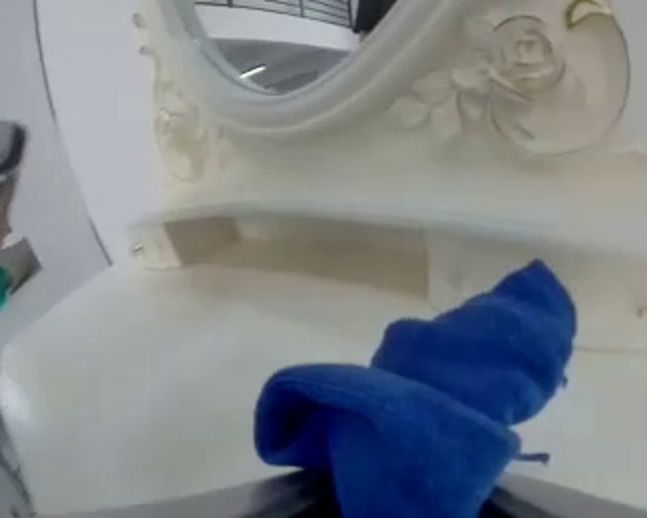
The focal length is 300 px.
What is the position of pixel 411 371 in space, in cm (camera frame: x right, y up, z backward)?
(2.2, -2.9, -7.2)

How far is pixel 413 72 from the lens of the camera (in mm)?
253

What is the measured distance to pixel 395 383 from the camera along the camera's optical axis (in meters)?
0.068

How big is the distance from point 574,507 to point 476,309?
2.38 inches

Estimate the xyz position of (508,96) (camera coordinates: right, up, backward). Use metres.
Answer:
(0.143, 0.143, -0.209)

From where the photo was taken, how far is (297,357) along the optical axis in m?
0.224

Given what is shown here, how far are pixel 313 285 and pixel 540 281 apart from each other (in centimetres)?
25.5

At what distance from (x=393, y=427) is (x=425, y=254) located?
274 mm

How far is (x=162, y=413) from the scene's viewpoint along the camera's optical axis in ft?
0.683

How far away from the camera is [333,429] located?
0.074 m

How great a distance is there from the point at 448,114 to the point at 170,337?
1.132ft

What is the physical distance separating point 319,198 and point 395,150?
0.113 meters

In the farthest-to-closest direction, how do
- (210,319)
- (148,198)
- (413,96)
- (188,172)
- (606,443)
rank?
(148,198) > (188,172) > (210,319) > (413,96) > (606,443)

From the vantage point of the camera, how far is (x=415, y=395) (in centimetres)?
6.4

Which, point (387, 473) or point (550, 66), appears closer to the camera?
point (387, 473)

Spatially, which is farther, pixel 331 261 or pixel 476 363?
pixel 331 261

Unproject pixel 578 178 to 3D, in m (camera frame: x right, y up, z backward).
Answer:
(0.206, 0.079, -0.194)

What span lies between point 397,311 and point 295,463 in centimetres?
17.4

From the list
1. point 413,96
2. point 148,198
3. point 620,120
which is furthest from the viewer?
point 148,198

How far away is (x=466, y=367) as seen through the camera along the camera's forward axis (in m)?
0.066

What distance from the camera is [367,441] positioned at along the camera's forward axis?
0.213 feet

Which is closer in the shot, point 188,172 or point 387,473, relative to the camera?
point 387,473

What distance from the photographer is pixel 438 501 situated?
0.052 m
